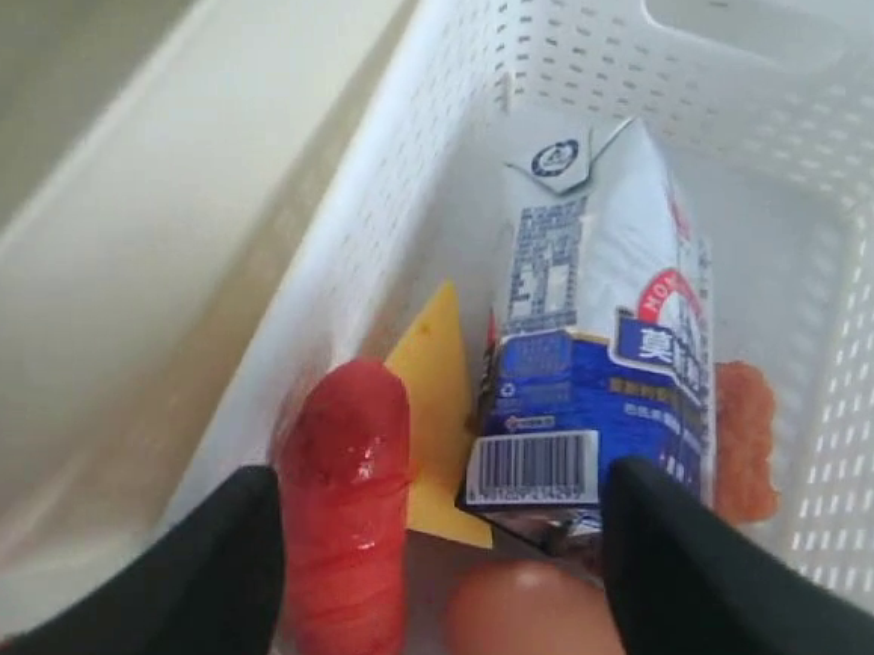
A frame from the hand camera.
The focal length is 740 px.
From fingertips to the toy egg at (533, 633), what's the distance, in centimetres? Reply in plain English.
The straight-line distance between the gripper tips and the toy egg at (533, 633) is 7.1 cm.

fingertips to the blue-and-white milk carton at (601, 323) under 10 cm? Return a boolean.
true

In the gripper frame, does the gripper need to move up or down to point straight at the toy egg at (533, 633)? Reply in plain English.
To aim directly at the toy egg at (533, 633), the end effector must shift, in its own frame, down.

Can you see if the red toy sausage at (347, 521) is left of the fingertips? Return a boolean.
true

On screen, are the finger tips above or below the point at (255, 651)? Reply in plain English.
The finger tips appear above the point at (255, 651) in the image.

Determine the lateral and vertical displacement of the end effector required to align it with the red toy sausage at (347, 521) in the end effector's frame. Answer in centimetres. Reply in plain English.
The in-plane displacement from the gripper axis to the red toy sausage at (347, 521) amounts to 1.9 cm left and 2.2 cm down.

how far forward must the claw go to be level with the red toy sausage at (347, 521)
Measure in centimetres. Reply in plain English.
The red toy sausage at (347, 521) lies ahead of the gripper tips, along the gripper axis, by 2.9 cm.

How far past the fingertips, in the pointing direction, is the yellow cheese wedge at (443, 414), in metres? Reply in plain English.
Along the gripper's pointing direction, the yellow cheese wedge at (443, 414) lies ahead of the fingertips by 0.069 m.

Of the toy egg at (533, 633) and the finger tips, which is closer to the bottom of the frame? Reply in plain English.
The toy egg at (533, 633) is nearer the bottom of the frame than the finger tips.

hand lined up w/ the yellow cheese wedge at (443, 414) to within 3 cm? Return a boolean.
true

